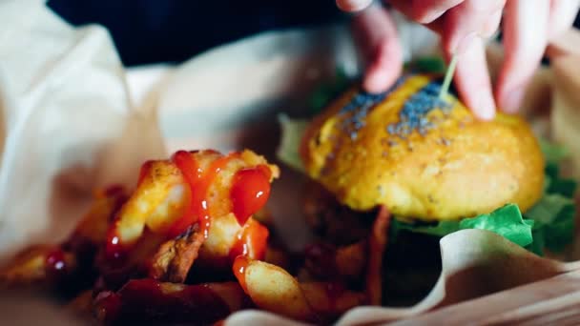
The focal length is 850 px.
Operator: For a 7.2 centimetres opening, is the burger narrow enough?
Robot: no
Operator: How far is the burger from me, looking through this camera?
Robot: ~33.4 centimetres
